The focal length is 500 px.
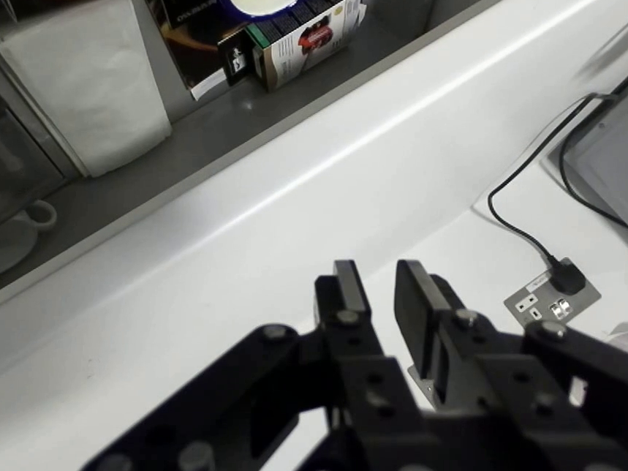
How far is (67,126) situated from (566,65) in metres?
0.45

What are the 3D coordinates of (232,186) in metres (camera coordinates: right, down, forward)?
(-0.052, -0.031, 0.312)

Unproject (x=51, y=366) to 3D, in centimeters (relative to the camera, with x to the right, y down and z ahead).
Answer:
(-17.1, 8.5, 31.6)

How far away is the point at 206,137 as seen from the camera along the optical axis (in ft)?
1.69

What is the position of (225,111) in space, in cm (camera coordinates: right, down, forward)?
(-9.4, -13.1, 52.3)

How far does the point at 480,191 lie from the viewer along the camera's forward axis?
2.728 ft

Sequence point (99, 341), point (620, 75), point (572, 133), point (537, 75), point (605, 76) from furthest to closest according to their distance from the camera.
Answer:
point (572, 133), point (620, 75), point (605, 76), point (537, 75), point (99, 341)

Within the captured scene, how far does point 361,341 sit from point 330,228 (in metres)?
0.34

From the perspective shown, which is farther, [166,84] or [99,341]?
[166,84]

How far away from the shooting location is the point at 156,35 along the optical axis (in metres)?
0.40

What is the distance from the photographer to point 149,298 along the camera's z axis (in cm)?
32.0

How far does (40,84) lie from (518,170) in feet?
2.18

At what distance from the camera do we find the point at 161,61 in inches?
16.93

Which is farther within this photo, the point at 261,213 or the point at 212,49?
the point at 212,49

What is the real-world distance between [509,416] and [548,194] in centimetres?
94.5

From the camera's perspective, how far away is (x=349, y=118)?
1.079 ft

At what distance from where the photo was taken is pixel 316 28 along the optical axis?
47.2 centimetres

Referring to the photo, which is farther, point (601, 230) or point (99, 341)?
point (601, 230)

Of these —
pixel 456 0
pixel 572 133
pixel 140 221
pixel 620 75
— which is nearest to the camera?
pixel 140 221

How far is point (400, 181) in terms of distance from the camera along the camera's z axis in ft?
1.51

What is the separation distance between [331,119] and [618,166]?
27.69 inches

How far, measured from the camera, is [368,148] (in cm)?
33.7

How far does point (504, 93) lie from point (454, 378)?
365mm
